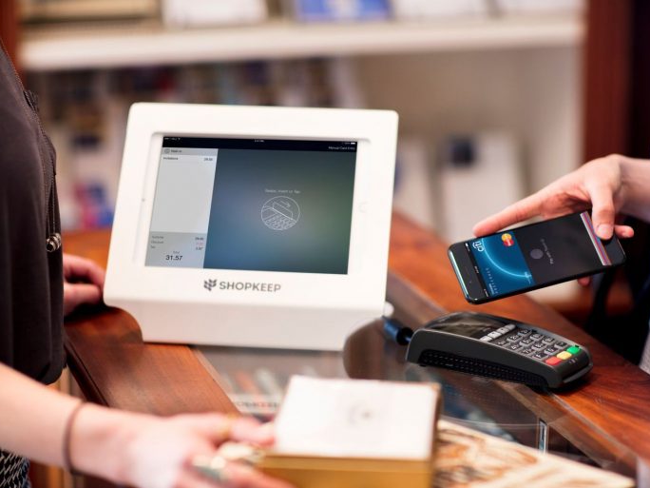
[request] I want to know how far the terminal screen at (254, 205) is from the camera.
Options: 1.3 m | 2.1 m
[reply] 1.3 m
[request] Please report the distance between the lens and the smartphone at (532, 257).
Options: 2.3 m | 4.0 m | 1.3 m
[reply] 1.3 m
[request] What's the length of the vector from the white tablet frame at (298, 294) to the smartphone at (532, 257)?
Options: 1.1 m | 0.4 m | 0.6 m | 0.2 m
[reply] 0.2 m
[request] Depth estimate for the white tablet frame, please.
Options: 0.5 m | 1.3 m | 0.8 m | 0.3 m
[reply] 1.3 m
[request] What's the range from the camera to the white tablet stand?
Options: 1.3 m | 0.7 m
[reply] 1.3 m
